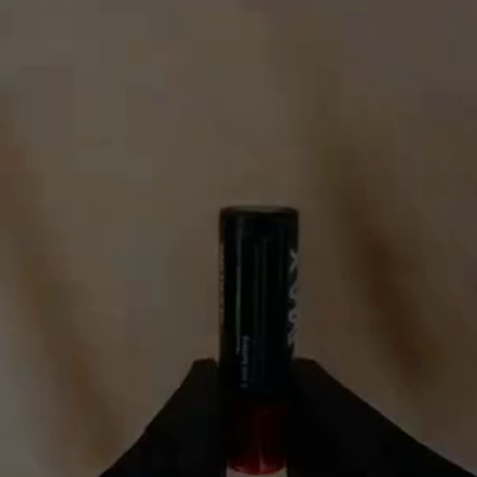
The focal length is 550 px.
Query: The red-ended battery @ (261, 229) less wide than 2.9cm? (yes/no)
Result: yes
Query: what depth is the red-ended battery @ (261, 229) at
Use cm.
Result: Close to 9.0cm.
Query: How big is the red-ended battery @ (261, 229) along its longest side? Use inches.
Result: Best guess, 1.9in.
